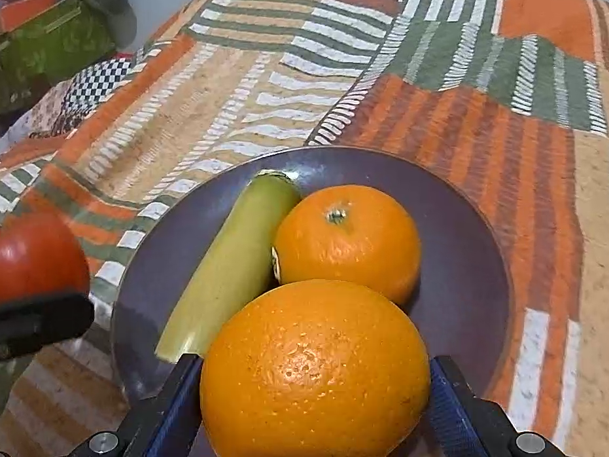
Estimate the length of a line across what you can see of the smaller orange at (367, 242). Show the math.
True size ≈ 6.3 cm
Edges: (276, 227), (421, 252)
Size in the image = √((421 - 276)² + (252 - 227)²) = 147 px
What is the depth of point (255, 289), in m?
0.175
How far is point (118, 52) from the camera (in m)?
1.373
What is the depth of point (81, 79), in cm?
72.1
